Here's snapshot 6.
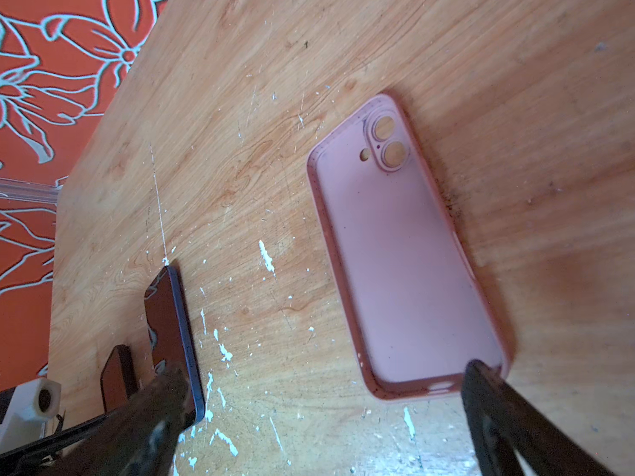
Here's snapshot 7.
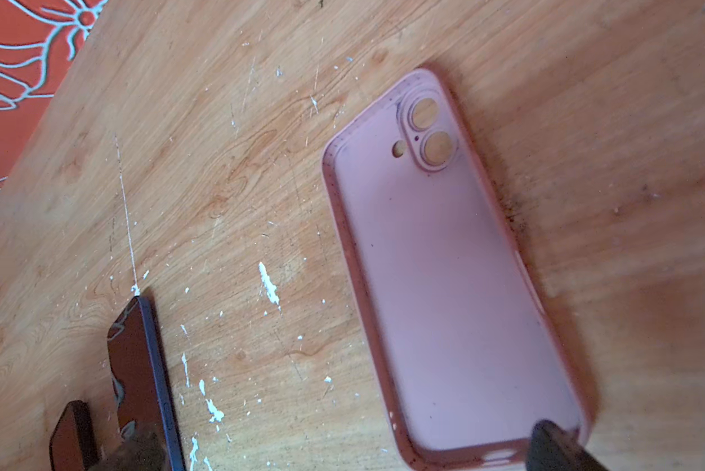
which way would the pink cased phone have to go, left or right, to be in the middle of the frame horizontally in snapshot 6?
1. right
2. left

2

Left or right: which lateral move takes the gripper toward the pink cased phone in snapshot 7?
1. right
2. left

1

